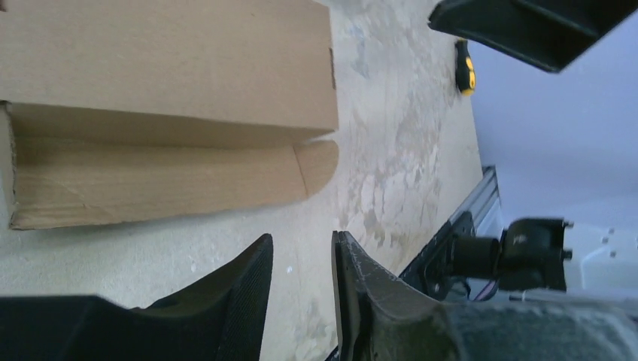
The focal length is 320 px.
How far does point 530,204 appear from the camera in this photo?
2.206 feet

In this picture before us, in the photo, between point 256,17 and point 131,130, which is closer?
point 131,130

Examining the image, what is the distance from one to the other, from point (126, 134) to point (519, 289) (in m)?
0.439

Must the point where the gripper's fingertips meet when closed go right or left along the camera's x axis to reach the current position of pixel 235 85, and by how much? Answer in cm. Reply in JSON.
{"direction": "left", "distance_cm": 4.0}

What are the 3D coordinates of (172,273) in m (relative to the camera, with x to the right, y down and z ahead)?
(-0.092, 0.055, 0.195)

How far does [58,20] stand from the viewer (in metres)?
0.119

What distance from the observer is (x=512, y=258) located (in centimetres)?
39.5

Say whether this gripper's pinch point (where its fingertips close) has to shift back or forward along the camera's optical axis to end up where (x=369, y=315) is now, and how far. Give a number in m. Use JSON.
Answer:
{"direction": "back", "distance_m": 0.085}

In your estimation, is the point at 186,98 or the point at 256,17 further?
the point at 256,17

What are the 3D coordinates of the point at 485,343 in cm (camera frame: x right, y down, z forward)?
(1.6, 1.5, 3.1)

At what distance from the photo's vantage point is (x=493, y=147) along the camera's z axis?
677mm

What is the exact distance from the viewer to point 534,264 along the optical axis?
0.382 metres

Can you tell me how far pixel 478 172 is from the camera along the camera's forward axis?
637mm

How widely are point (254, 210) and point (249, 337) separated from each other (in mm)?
155

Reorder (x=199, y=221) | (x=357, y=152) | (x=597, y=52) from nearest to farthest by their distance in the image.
(x=199, y=221) < (x=357, y=152) < (x=597, y=52)

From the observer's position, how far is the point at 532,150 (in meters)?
0.635

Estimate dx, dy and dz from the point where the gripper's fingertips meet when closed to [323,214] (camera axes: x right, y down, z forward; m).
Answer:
(0.007, 0.005, 0.150)

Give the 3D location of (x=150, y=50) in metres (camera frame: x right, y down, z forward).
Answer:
(-0.078, -0.059, 0.143)

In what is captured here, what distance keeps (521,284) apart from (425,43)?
1.173 feet

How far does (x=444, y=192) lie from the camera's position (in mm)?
505

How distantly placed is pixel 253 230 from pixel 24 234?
0.127m

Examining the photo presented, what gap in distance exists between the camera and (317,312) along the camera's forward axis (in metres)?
0.285

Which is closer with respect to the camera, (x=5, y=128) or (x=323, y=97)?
(x=5, y=128)

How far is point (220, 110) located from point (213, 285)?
0.108m

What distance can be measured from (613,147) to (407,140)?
41.2 cm

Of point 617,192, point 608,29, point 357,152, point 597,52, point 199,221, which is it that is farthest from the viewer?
point 617,192

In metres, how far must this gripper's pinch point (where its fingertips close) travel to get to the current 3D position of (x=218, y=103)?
0.083
